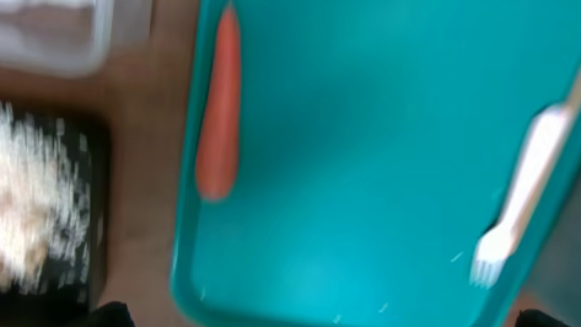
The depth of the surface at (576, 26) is 279 millimetres.
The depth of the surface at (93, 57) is 303 millimetres.
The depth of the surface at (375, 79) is 298 millimetres.
